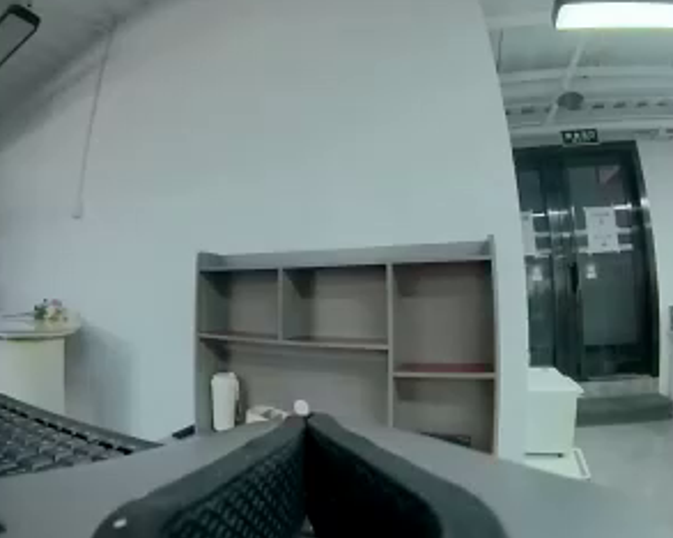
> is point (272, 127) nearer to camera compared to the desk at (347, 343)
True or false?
False.
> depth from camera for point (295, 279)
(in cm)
Roughly 102.6 cm.
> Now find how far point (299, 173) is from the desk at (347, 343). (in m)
Roughly 0.575 m.
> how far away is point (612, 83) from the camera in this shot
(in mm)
Roughly 2186 mm.
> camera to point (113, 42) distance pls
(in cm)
Roughly 162.5 cm.
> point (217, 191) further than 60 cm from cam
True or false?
True.
